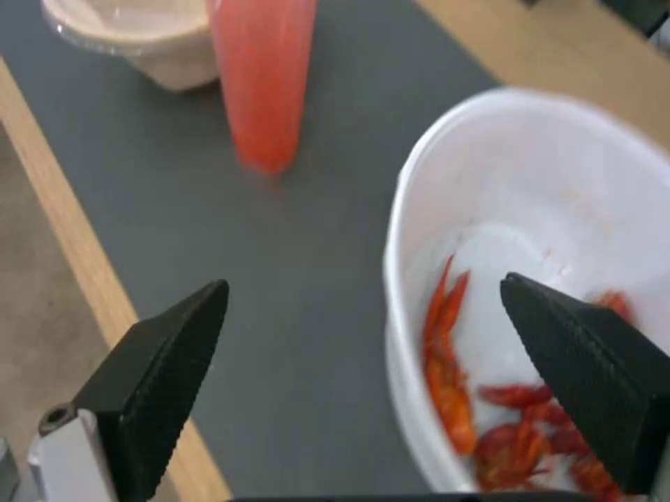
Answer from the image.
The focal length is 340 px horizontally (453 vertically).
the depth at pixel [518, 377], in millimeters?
254 millimeters.
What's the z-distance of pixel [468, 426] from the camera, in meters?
0.212 meters.
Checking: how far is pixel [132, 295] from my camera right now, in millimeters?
231 millimeters.
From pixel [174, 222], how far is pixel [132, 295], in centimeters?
5.0 centimeters.
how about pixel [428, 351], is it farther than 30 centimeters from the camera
No.
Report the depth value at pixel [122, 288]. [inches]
9.1 inches.
